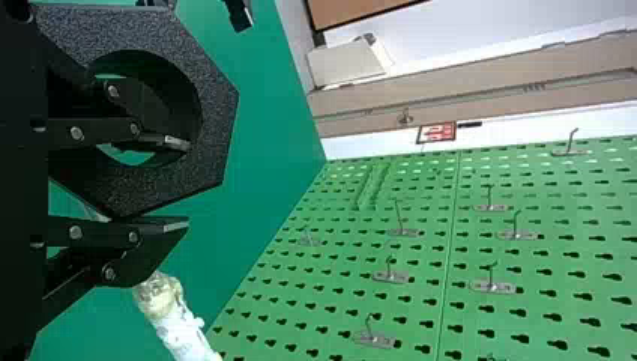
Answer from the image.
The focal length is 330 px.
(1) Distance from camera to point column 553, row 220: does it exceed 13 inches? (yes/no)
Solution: yes
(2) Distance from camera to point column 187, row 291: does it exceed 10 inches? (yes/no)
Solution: yes
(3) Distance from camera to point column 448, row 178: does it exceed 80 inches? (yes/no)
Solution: no
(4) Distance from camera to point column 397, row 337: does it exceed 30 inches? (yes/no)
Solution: no
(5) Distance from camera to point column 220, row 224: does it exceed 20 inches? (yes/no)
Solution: yes
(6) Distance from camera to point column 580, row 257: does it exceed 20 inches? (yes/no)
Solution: yes
